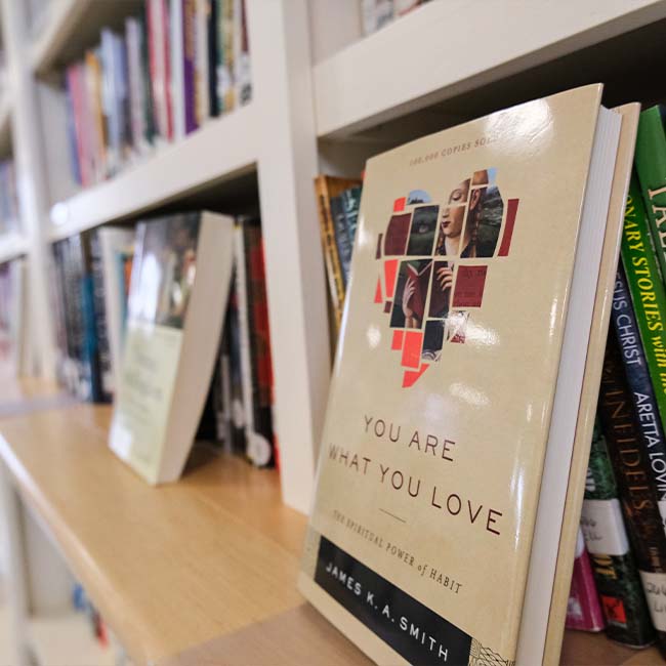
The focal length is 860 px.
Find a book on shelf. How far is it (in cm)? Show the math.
Pixel: (170, 340)
Endpoints: (146, 480), (193, 213)
Apparent span = √((193 − 146)² + (480 − 213)²) = 271 px
Actual span ≈ 21.8 cm
Distance from the camera = focal length × actual span / apparent span = 860 × 21.8 / 271 = 69.2 cm
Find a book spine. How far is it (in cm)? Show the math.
Pixel: (259, 348)
Endpoints: (253, 223), (265, 465)
Apparent span = √((265 − 253)² + (465 − 223)²) = 242 px
Actual span ≈ 19.4 cm
Distance from the camera = focal length × actual span / apparent span = 860 × 19.4 / 242 = 68.9 cm
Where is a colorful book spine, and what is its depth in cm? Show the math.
Pixel: (612, 553)
Endpoints: (595, 424), (632, 646)
Apparent span = √((632 − 595)² + (646 − 424)²) = 225 px
Actual span ≈ 12.4 cm
Distance from the camera = focal length × actual span / apparent span = 860 × 12.4 / 225 = 47.4 cm
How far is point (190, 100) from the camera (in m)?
0.779
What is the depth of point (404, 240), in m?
0.504
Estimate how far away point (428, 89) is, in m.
0.516
